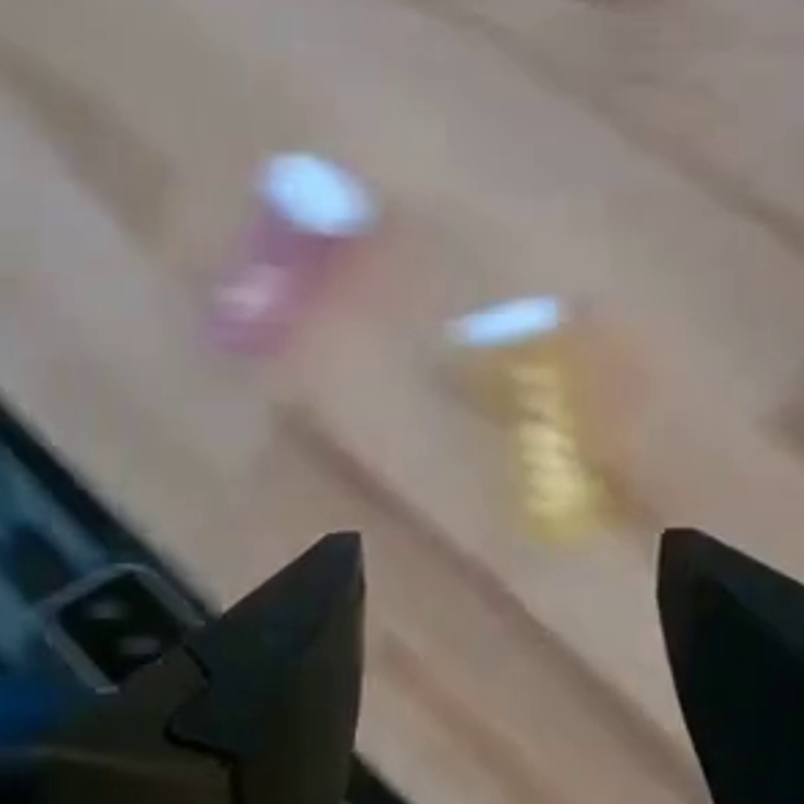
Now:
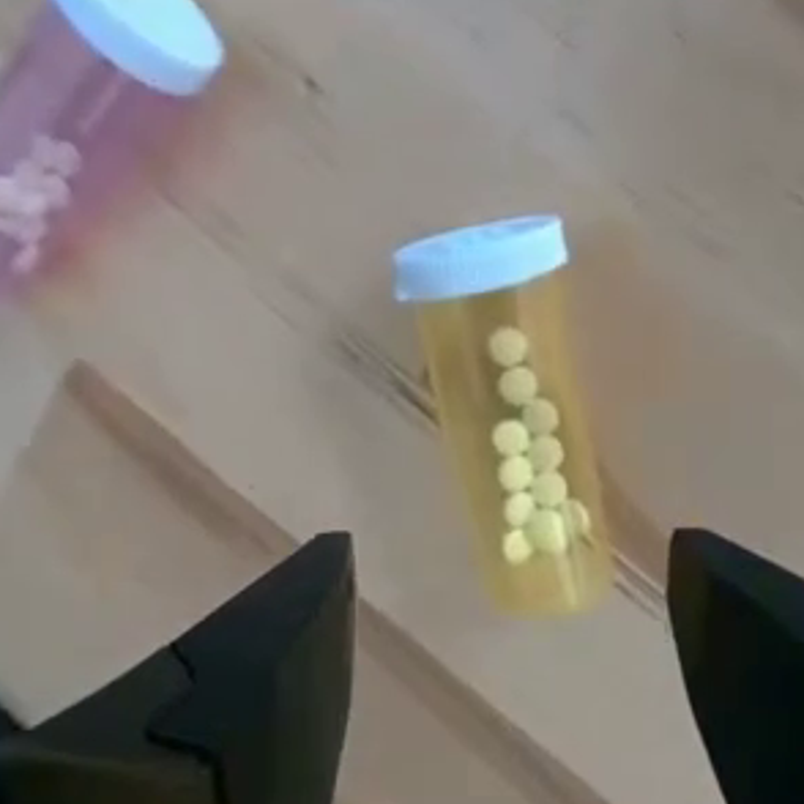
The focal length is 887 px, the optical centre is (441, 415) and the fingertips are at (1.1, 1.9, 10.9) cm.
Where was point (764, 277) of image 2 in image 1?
[681, 327]
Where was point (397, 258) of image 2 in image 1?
[464, 325]
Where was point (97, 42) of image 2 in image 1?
[290, 213]
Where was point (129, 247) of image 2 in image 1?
[316, 323]
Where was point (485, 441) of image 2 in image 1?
[516, 436]
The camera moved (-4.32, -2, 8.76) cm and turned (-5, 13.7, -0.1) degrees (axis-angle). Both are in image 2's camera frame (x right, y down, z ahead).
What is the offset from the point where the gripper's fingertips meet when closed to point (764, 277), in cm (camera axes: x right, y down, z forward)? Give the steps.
Match in image 1: (681, 327)
Lens distortion: small
Without the rotation = (681, 327) rotated by (5, -13.7, 0.1) degrees = (465, 252)
Disparity in x = 465 − 764 = -299 px
Pixels from centre = 465 − 441 = 24 px
Depth = (focal length × move right − pixels from centre × move ahead) / disparity = (887 × (-4.32) − 24 × 8.76) / (-299) = (-3831.84 − 210.24) / (-299) = -4042.08 / (-299) = 13.5 cm
Right of the camera = (x − centre x) × depth / focal length = (764 − 441) × 13.5 / 887 = 4.9 cm
Down from the camera = (y − centre y) × depth / focal length = (277 − 415) × 13.5 / 887 = -2.1 cm
Offset = (right, down, depth) − fingertips = (4.9, -2.1, 13.5) − (1.1, 1.9, 10.9) = (3.8, -4.0, 2.6) cm
Between the fingers? no
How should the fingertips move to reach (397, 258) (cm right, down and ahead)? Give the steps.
Match in image 1: (464, 325)
Lens distortion: small
Without the rotation = (464, 325) rotated by (5, -13.7, 0.1) degrees = (248, 242)
Disparity in x = 248 − 397 = -149 px
Pixels from centre = 248 − 441 = -193 px
Depth = (focal length × move right − pixels from centre × move ahead) / disparity = (887 × (-4.32) − (-193) × 8.76) / (-149) = (-3831.84 − (-1690.68)) / (-149) = -2141.16 / (-149) = 14.4 cm
Right of the camera = (x − centre x) × depth / focal length = (397 − 441) × 14.4 / 887 = -0.7 cm
Down from the camera = (y − centre y) × depth / focal length = (258 − 415) × 14.4 / 887 = -2.5 cm
Offset = (right, down, depth) − fingertips = (-0.7, -2.5, 14.4) − (1.1, 1.9, 10.9) = (-1.8, -4.4, 3.5) cm
Between the fingers? no
